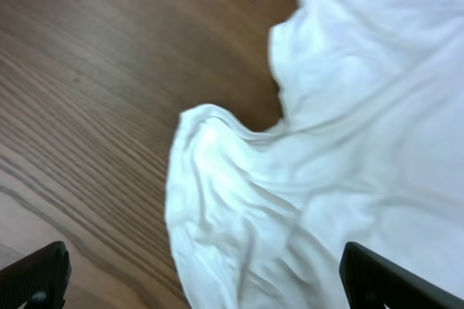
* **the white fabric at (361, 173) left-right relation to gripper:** Right
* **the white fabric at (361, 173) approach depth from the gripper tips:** 0.177 m
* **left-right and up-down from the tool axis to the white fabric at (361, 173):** Right 0.157 m, then down 0.068 m
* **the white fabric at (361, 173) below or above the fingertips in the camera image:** Above
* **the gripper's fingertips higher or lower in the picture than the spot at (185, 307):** Higher
